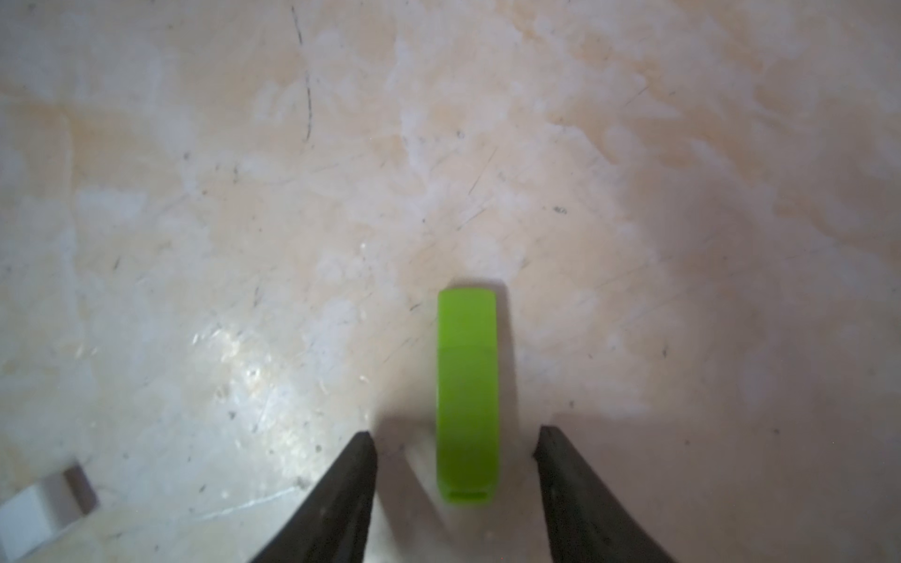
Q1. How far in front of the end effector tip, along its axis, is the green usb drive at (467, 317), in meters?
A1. 0.017 meters

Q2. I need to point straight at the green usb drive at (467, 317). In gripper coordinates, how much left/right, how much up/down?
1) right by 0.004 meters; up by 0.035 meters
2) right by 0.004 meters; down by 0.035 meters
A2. 1

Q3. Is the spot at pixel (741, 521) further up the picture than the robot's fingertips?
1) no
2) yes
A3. 1

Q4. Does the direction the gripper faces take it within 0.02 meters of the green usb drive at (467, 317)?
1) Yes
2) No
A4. 2

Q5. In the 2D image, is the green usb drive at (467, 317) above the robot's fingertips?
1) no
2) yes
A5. 2

